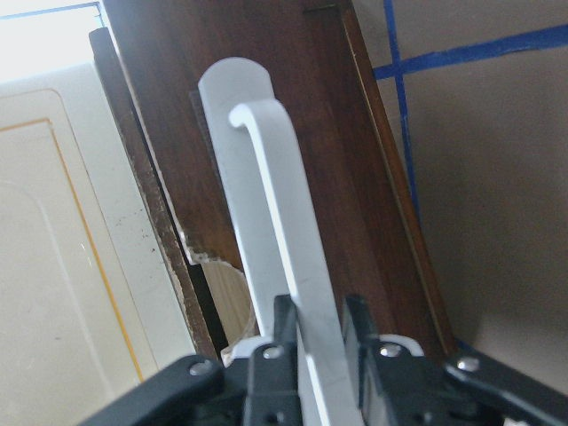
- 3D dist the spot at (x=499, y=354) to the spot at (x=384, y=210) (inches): 6
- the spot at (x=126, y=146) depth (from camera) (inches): 11
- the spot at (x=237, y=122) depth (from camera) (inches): 6
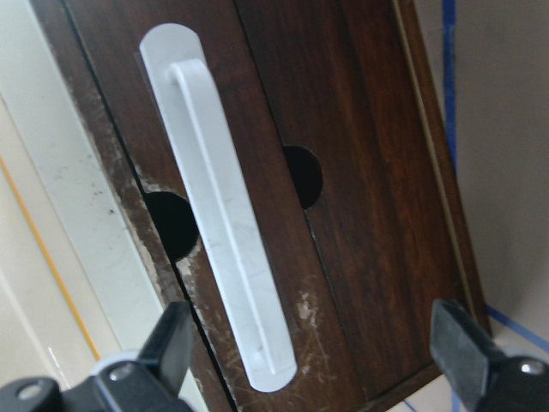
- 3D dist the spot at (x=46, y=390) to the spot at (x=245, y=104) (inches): 6
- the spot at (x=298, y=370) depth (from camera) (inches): 10
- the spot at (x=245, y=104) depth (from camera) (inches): 9
